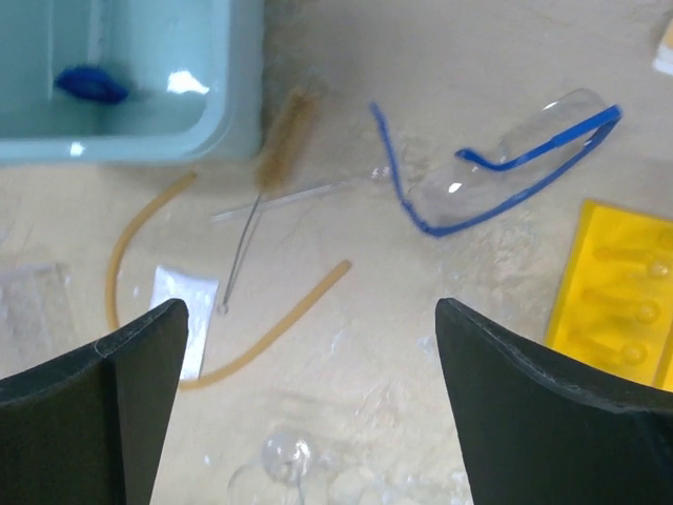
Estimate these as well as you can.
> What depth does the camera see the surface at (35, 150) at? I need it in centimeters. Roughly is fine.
About 26cm from the camera.
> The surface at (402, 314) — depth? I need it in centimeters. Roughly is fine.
Roughly 38cm.
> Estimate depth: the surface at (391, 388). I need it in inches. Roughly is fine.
Roughly 15in.
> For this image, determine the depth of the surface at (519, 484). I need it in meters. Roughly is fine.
The camera is 0.09m from the surface at (519, 484).
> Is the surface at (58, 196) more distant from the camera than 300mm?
Yep.
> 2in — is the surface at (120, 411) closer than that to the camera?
Nope.
